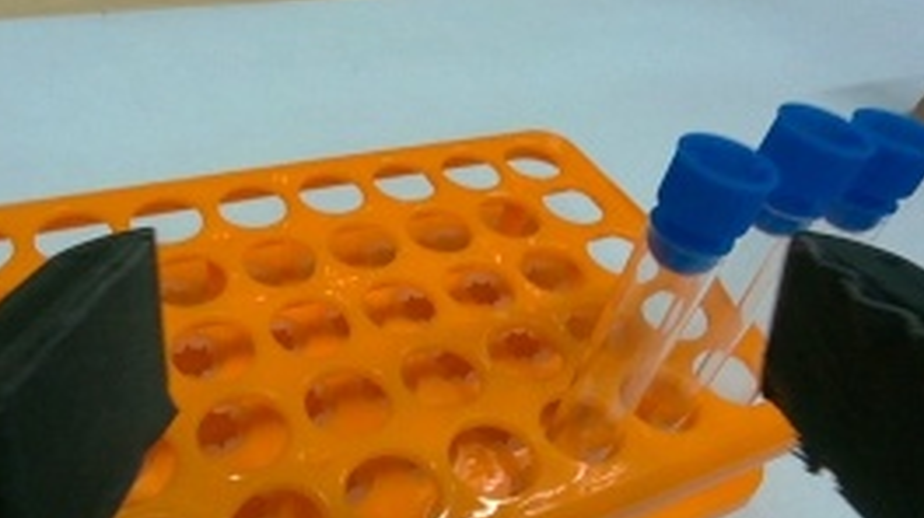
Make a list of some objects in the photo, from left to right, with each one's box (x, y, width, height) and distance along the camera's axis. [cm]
- test tube with blue cap: [546, 133, 231, 329]; 11.6 cm
- test tube with blue cap: [640, 102, 235, 328]; 12.4 cm

